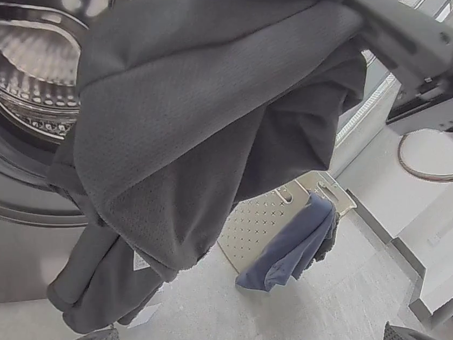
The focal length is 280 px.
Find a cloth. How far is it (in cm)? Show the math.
Pixel: (294, 247)
Edges: (257, 289), (332, 204)
Span in the image = sqrt((332 - 257)^2 + (289 - 204)^2) = 113 px
True span: about 31.7 cm
Distance = focal length * true span / span in the image = 280 * 31.7 / 113 = 78.5 cm
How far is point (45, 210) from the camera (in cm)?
31.5
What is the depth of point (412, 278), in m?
2.13
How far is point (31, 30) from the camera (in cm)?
36.9
